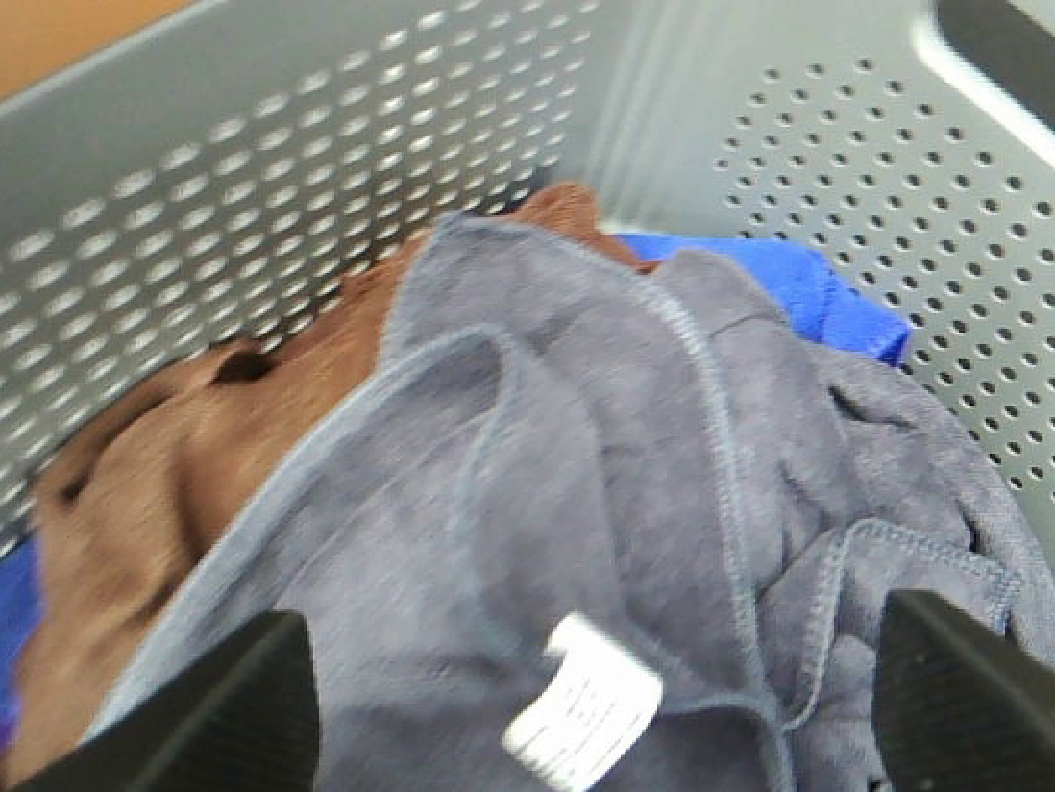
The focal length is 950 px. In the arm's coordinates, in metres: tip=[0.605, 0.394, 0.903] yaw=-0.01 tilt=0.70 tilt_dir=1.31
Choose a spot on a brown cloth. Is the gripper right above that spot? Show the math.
Brown cloth: at (148, 485)
Spot straight below the gripper: (482, 690)
Error right in the picture ≈ -0.075 m
Error up in the picture ≈ 0.043 m
Picture right, in the arm's axes = (cos(yaw), sin(yaw)) = (cos(-0.01), sin(-0.01)) = (1.000, -0.010)
Picture up, in the arm's axes = (-sin(yaw), cos(yaw)) = (0.010, 1.000)
Move = error right × picture right + error up × picture up = -0.075 × (1.000, -0.010) + 0.043 × (0.010, 1.000) = (-0.075, 0.044) m
New position = tip + move = (0.605, 0.394) + (-0.075, 0.044) = (0.530, 0.438) m
Distance to move = √((-0.075)² + 0.044²) = 0.087 m
Lined up (within 0.02 m)? 0.087 ≥ 0.02, so no
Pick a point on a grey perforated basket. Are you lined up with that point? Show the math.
Grey perforated basket: at (181, 193)
Spot straight below the gripper: (482, 690)
Error right in the picture ≈ -0.069 m
Error up in the picture ≈ 0.093 m
Picture right, in the arm's axes = (cos(yaw), sin(yaw)) = (cos(-0.01), sin(-0.01)) = (1.000, -0.010)
Picture up, in the arm's axes = (-sin(yaw), cos(yaw)) = (0.010, 1.000)
Move = error right × picture right + error up × picture up = -0.069 × (1.000, -0.010) + 0.093 × (0.010, 1.000) = (-0.068, 0.094) m
New position = tip + move = (0.605, 0.394) + (-0.068, 0.094) = (0.537, 0.488) m
Distance to move = √((-0.068)² + 0.094²) = 0.116 m
Lined up (within 0.02 m)? 0.116 ≥ 0.02, so no
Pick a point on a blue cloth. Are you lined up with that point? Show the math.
Blue cloth: at (831, 316)
Spot straight below the gripper: (482, 690)
Error right in the picture ≈ 0.114 m
Error up in the picture ≈ 0.121 m
Picture right, in the arm's axes = (cos(yaw), sin(yaw)) = (cos(-0.01), sin(-0.01)) = (1.000, -0.010)
Picture up, in the arm's axes = (-sin(yaw), cos(yaw)) = (0.010, 1.000)
Move = error right × picture right + error up × picture up = 0.114 × (1.000, -0.010) + 0.121 × (0.010, 1.000) = (0.115, 0.120) m
New position = tip + move = (0.605, 0.394) + (0.115, 0.120) = (0.720, 0.514) m
Distance to move = √(0.115² + 0.120²) = 0.166 m
Lined up (within 0.02 m)? 0.166 ≥ 0.02, so no
